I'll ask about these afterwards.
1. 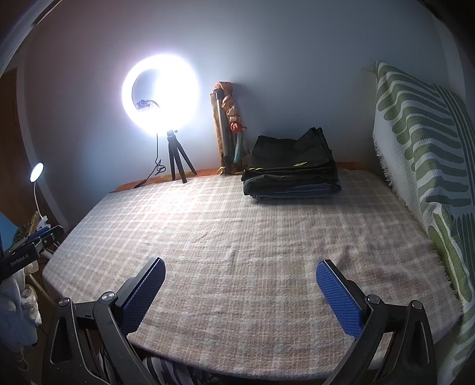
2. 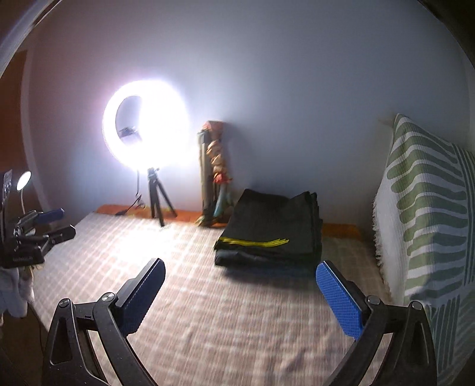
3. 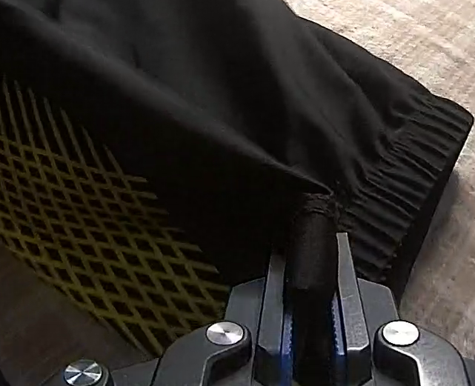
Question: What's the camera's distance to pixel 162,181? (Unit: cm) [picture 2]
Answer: 60.1

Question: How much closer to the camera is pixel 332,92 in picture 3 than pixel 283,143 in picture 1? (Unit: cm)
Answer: 39.2

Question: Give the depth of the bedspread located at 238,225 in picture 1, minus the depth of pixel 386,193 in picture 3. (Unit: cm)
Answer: 20.4

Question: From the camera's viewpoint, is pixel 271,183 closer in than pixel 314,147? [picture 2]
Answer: nope

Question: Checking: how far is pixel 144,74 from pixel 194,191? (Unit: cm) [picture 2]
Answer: 44.3

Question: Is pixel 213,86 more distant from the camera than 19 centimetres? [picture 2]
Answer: yep

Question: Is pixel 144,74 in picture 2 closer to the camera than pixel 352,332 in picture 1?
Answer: nope

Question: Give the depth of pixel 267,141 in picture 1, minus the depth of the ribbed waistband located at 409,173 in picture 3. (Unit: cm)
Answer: 41.3

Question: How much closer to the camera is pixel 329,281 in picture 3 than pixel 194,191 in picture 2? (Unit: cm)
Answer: 52.1

